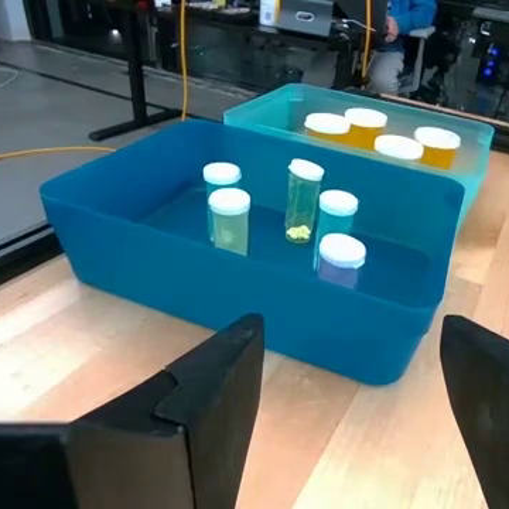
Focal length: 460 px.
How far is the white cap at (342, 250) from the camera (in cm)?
26.6
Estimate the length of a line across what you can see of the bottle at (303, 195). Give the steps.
True size ≈ 6.9 cm
Edges: (300, 243), (306, 161)
Size in pixels = √((306 − 300)² + (243 − 161)²) = 82 px
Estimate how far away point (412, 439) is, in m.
0.238
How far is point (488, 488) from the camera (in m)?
0.082
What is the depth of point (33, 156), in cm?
205.2
